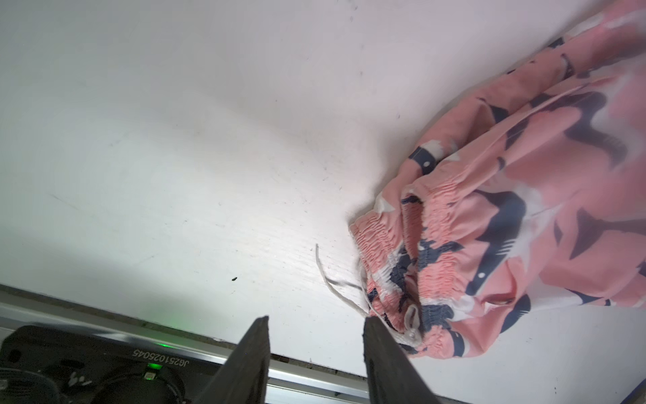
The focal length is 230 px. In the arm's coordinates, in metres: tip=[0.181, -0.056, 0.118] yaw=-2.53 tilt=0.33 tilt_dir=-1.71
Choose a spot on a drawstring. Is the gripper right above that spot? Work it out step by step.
Drawstring: at (347, 301)
Spot straight below the gripper: (291, 231)
Error right in the picture ≈ 0.053 m
Error up in the picture ≈ -0.075 m
Picture right, in the arm's axes = (cos(yaw), sin(yaw)) = (cos(-2.53), sin(-2.53)) = (-0.819, -0.574)
Picture up, in the arm's axes = (-sin(yaw), cos(yaw)) = (0.574, -0.819)
Move = error right × picture right + error up × picture up = 0.053 × (-0.819, -0.574) + (-0.075) × (0.574, -0.819) = (-0.086, 0.031) m
New position = tip + move = (0.181, -0.056) + (-0.086, 0.031) = (0.095, -0.025) m
Distance to move = √((-0.086)² + 0.031²) = 0.091 m
Lined up (within 0.02 m)? 0.091 ≥ 0.02, so no
